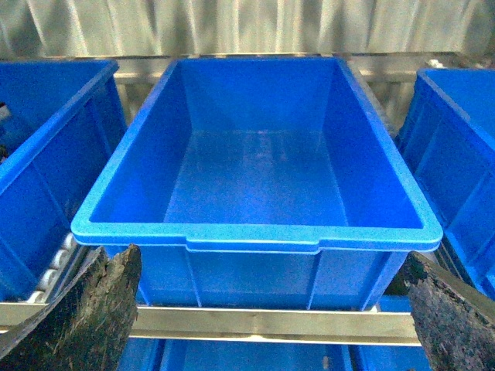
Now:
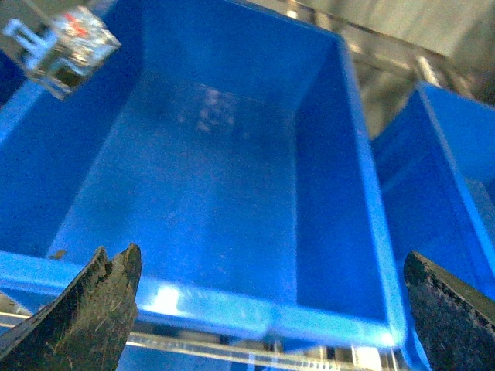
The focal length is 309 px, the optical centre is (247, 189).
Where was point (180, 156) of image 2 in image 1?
[235, 183]
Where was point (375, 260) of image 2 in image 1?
[402, 191]
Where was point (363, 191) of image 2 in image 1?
[381, 149]
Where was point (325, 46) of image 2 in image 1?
[329, 69]
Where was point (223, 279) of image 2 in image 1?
hidden
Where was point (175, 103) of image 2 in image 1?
[223, 148]
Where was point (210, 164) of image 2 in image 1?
[260, 183]
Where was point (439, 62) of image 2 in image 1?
[451, 58]
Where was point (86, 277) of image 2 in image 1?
on the gripper
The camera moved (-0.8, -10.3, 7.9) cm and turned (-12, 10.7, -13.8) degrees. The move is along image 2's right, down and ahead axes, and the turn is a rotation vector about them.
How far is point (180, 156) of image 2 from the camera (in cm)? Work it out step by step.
Match in image 1: (235, 183)
Lens distortion: small
Without the rotation = (235, 183) rotated by (12, -10.7, 13.8) degrees = (185, 106)
Parallax in y = 106 - 156 = -50 px
Pixels from centre = 106 - 189 = -83 px
Depth = (focal length * move down - pixels from centre * move ahead) / parallax = (309 * (-10.3) - (-83) * 7.9) / (-50) = (-3182.7 - (-655.7)) / (-50) = -2527 / (-50) = 50.5 cm
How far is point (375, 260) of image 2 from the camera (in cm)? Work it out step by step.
Match in image 1: (402, 191)
Lens distortion: small
Without the rotation = (402, 191) rotated by (12, -10.7, 13.8) degrees = (340, 156)
Parallax in y = 156 - 260 = -104 px
Pixels from centre = 156 - 189 = -33 px
Depth = (focal length * move down - pixels from centre * move ahead) / parallax = (309 * (-10.3) - (-33) * 7.9) / (-104) = (-3182.7 - (-260.7)) / (-104) = -2922 / (-104) = 28.1 cm
